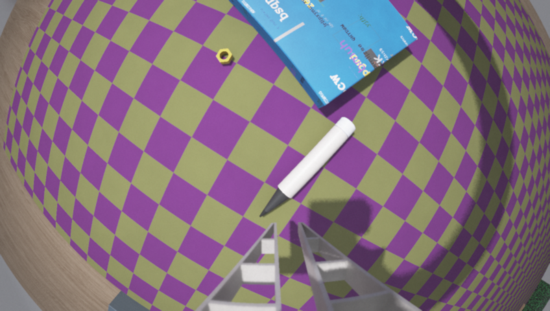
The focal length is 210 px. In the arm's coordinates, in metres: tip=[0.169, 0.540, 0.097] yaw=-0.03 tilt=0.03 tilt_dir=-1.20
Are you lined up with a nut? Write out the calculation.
Nut: at (222, 52)
Going straight down, the gripper lands at: (282, 200)
Offset right in the picture ~ -0.055 m
Offset up in the picture ~ 0.138 m
Picture right, in the arm's axes = (cos(yaw), sin(yaw)) = (cos(-0.03), sin(-0.03)) = (1.000, -0.030)
Picture up, in the arm's axes = (-sin(yaw), cos(yaw)) = (0.030, 1.000)
Move = offset right * picture right + offset up * picture up = -0.055 * (1.000, -0.030) + 0.138 * (0.030, 1.000) = (-0.051, 0.140) m
Target = tip + move = (0.169, 0.540) + (-0.051, 0.140) = (0.118, 0.680) m
Distance to move = sqrt((-0.051)**2 + 0.140**2) = 0.149 m
Lined up (within 0.02 m)? 0.149 >= 0.02, so no
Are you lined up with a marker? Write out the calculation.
Marker: at (310, 163)
Going straight down, the gripper lands at: (282, 200)
Offset right in the picture ~ 0.023 m
Offset up in the picture ~ 0.038 m
Picture right, in the arm's axes = (cos(yaw), sin(yaw)) = (cos(-0.03), sin(-0.03)) = (1.000, -0.030)
Picture up, in the arm's axes = (-sin(yaw), cos(yaw)) = (0.030, 1.000)
Move = offset right * picture right + offset up * picture up = 0.023 * (1.000, -0.030) + 0.038 * (0.030, 1.000) = (0.024, 0.037) m
Target = tip + move = (0.169, 0.540) + (0.024, 0.037) = (0.193, 0.577) m
Distance to move = sqrt(0.024**2 + 0.037**2) = 0.044 m
Lined up (within 0.02 m)? 0.044 >= 0.02, so no
